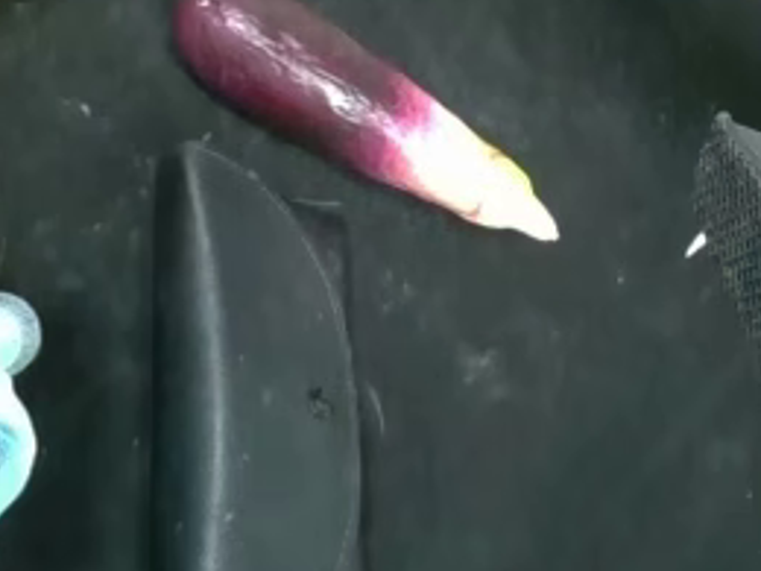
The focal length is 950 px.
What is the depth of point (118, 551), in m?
0.291
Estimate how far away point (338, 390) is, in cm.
30.3
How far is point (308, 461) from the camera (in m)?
0.286
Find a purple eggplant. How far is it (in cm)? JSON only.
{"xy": [273, 57], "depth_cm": 34.5}
